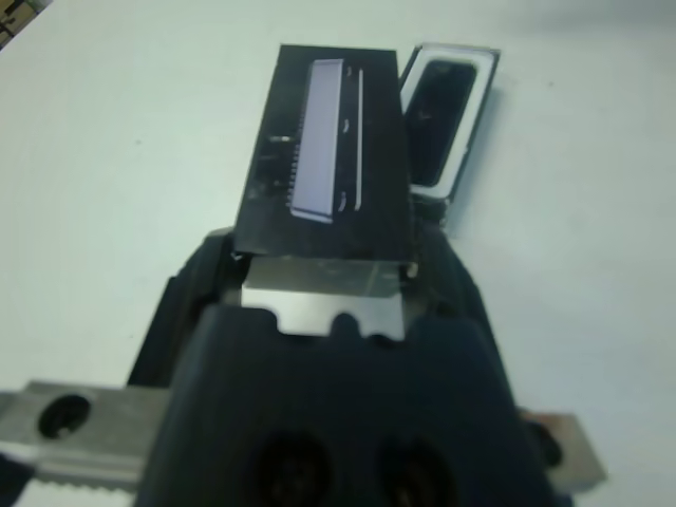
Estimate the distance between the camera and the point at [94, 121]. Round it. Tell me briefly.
Looks like 0.28 meters.
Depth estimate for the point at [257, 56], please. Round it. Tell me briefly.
The depth is 0.26 meters.
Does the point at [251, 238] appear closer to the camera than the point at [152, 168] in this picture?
Yes.
